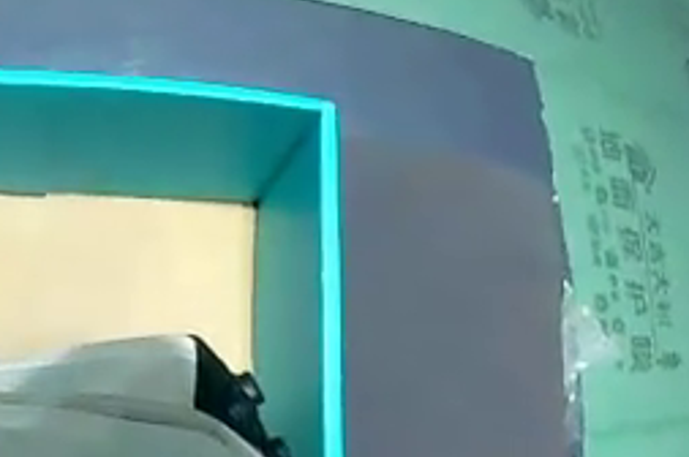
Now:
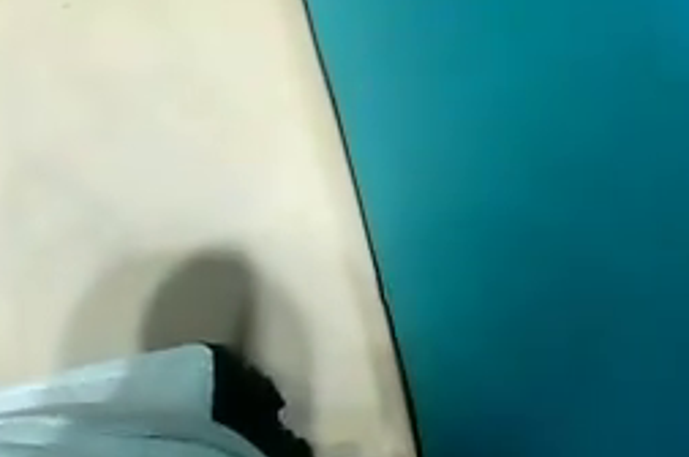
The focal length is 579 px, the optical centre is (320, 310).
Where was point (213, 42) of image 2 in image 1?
[202, 320]
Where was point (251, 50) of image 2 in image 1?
[219, 329]
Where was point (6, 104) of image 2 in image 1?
[96, 322]
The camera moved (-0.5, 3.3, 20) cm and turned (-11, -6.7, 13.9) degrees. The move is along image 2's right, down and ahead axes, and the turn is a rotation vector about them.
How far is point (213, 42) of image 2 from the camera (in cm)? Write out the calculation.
Same point in image 1: (202, 320)
Lens distortion: too large to triangulate
Depth ≈ 16.3 cm
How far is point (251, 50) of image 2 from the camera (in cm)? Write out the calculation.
Same point in image 1: (219, 329)
Lens distortion: too large to triangulate
Depth ≈ 16.5 cm
